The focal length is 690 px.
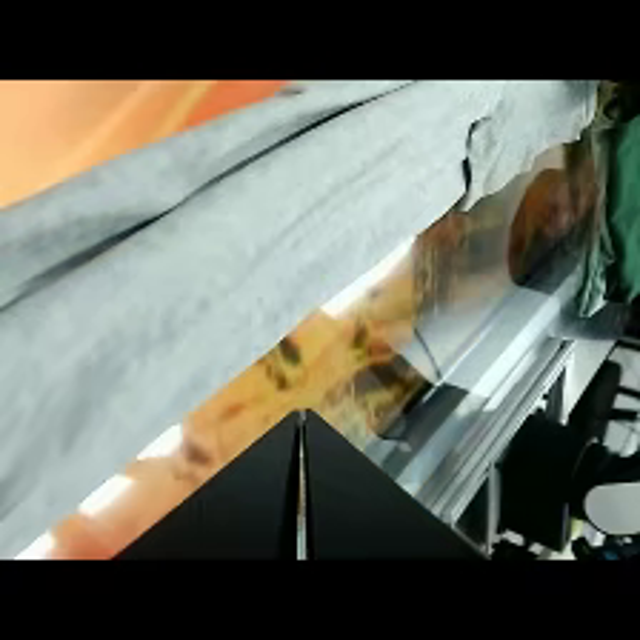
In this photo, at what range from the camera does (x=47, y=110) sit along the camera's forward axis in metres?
0.243

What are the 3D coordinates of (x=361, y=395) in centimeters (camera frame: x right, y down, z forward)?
(4.7, 4.8, 50.7)

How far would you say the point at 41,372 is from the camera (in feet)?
0.816

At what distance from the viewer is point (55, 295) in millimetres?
247

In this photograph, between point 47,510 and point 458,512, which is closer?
point 47,510

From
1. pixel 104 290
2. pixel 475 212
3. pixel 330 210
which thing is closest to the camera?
pixel 104 290

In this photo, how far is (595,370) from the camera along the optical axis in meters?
1.066

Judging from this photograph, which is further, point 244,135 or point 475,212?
point 475,212

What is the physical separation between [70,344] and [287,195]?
13.3cm

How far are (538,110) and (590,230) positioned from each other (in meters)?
0.304

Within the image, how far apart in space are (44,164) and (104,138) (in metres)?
0.027

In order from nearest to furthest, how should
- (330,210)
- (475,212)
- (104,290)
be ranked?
1. (104,290)
2. (330,210)
3. (475,212)

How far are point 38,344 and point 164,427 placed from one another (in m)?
0.085

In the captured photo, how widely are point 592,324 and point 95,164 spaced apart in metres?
0.870

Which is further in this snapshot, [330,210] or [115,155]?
[330,210]

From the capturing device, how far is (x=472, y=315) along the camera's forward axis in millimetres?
636

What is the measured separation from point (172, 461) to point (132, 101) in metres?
0.179

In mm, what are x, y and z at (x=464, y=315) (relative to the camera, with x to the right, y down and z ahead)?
(150, -14, 620)

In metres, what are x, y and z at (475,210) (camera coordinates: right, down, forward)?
(0.146, -0.099, 0.564)

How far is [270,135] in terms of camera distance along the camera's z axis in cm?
32.0

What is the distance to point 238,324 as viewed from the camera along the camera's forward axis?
337 mm

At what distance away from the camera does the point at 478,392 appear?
0.678m

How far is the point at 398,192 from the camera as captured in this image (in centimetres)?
42.7
